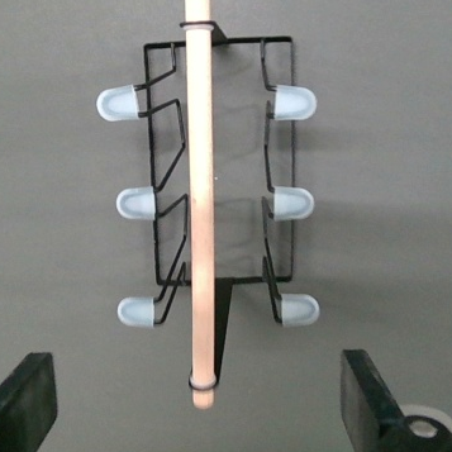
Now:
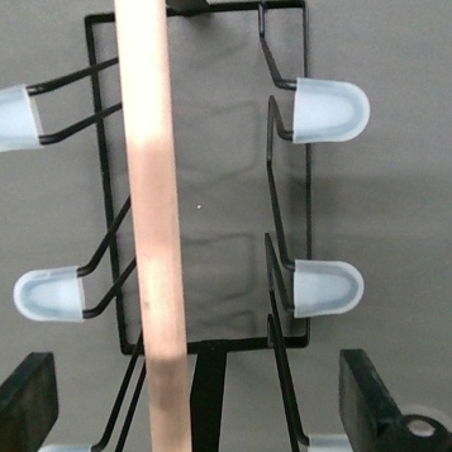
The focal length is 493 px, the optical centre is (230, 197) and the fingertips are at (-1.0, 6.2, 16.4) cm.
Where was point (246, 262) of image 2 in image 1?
[248, 219]
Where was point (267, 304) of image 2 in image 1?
[263, 249]
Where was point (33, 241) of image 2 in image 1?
[98, 199]
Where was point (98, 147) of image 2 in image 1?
[148, 134]
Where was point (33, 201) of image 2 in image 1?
[100, 171]
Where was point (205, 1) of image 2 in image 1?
[225, 37]
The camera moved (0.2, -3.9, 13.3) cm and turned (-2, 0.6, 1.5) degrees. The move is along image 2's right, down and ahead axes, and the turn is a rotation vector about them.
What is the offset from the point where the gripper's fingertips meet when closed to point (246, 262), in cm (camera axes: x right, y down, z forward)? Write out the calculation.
Match in image 1: (248, 219)
Lens distortion: small
Without the rotation = (248, 219) rotated by (2, -0.6, -1.5) degrees = (243, 201)
Disparity in y = 201 - 262 = -61 px
Pixels from centre = 201 - 197 = 4 px
Depth = (focal length * move down - pixels from centre * move ahead) / disparity = (493 * (-3.9) - 4 * 13.3) / (-61) = (-1922.7 - 53.2) / (-61) = -1975.9 / (-61) = 32.4 cm
Right of the camera = (x - centre x) * depth / focal length = (246 - 230) * 32.4 / 493 = 1.1 cm
Down from the camera = (y - centre y) * depth / focal length = (262 - 197) * 32.4 / 493 = 4.3 cm
From the fingertips = (right, down, depth) - fingertips = (1.1, 4.3, 32.4) - (-1.0, 6.2, 16.4) = (2.1, -1.9, 16.0) cm
Between the fingers? no
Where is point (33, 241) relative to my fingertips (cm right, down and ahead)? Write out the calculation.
Match in image 1: (98, 199)
Lens distortion: small
Without the rotation = (98, 199) rotated by (2, -0.6, -1.5) degrees = (92, 185)
Disparity in x = 92 - 33 = 59 px
Pixels from centre = 92 - 230 = -138 px
Depth = (focal length * move right - pixels from centre * move ahead) / disparity = (493 * 0.2 - (-138) * 13.3) / 59 = (98.6 - (-1835.4)) / 59 = 1934 / 59 = 32.8 cm
Right of the camera = (x - centre x) * depth / focal length = (33 - 230) * 32.8 / 493 = -13.1 cm
Down from the camera = (y - centre y) * depth / focal length = (241 - 197) * 32.8 / 493 = 2.9 cm
From the fingertips = (right, down, depth) - fingertips = (-13.1, 2.9, 32.8) - (-1.0, 6.2, 16.4) = (-12.1, -3.3, 16.4) cm
Between the fingers? no
